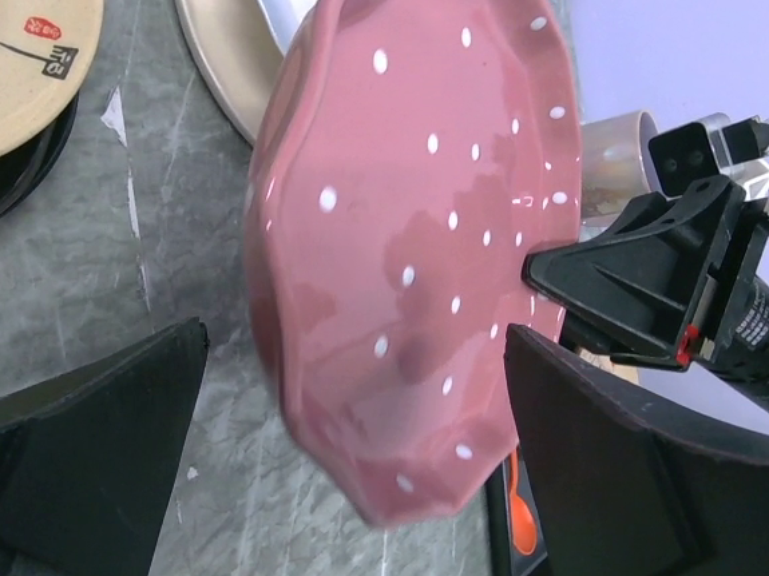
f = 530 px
[request] Which way across the photo must the pink polka-dot plate at (413, 167) be dragged so that it reaches the small tan plate at (27, 3)? Answer right or left.
[reply] left
[request] If the pink polka-dot plate at (413, 167) were slid to the small tan plate at (27, 3), which way would it move in the image, down or up?
[reply] up
[request] Hey, if I nudge the gripper 0.2 m forward, are the fingertips going to end up short of the small tan plate at (27, 3)?
[reply] no
